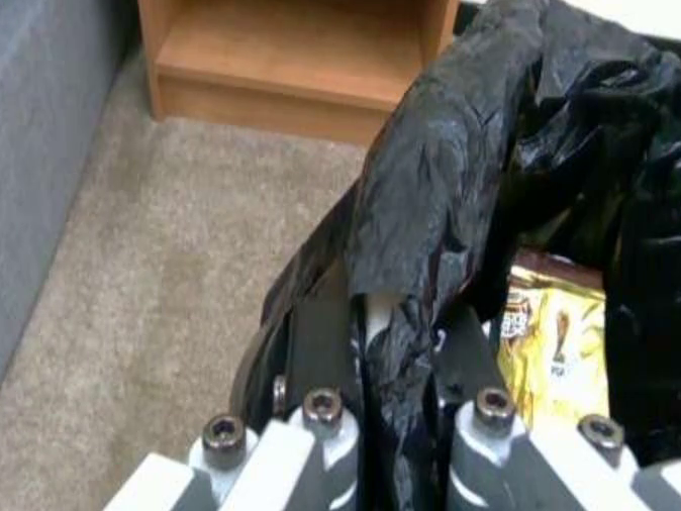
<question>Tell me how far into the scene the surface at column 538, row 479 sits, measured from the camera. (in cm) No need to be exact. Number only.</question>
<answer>8</answer>
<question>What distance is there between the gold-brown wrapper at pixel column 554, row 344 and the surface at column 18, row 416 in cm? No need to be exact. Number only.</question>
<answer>45</answer>
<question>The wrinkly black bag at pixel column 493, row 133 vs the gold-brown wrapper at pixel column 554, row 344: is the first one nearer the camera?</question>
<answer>Yes</answer>
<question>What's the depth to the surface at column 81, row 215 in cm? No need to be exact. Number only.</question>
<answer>58</answer>
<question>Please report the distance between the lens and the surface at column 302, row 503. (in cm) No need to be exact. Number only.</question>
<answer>8</answer>
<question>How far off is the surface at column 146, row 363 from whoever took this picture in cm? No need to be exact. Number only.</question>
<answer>49</answer>
